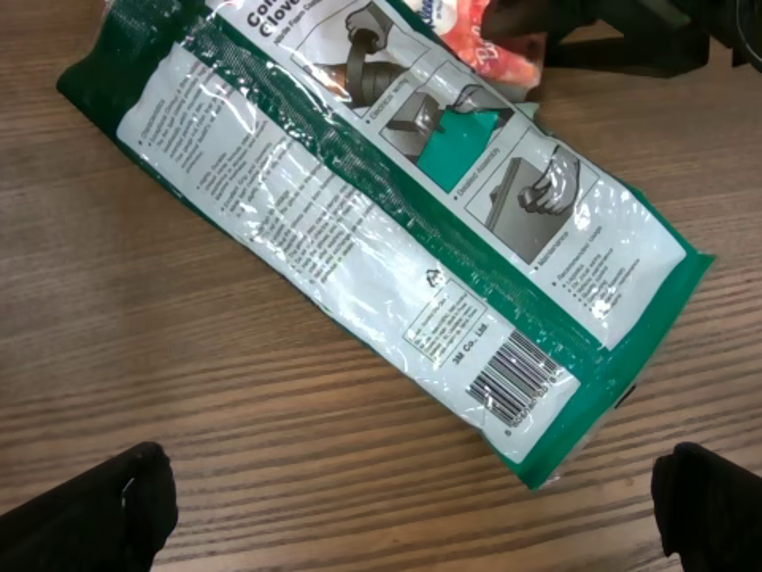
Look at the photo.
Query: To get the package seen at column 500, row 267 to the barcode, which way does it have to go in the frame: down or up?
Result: down
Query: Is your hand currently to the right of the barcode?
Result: no
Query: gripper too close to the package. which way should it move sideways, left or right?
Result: left
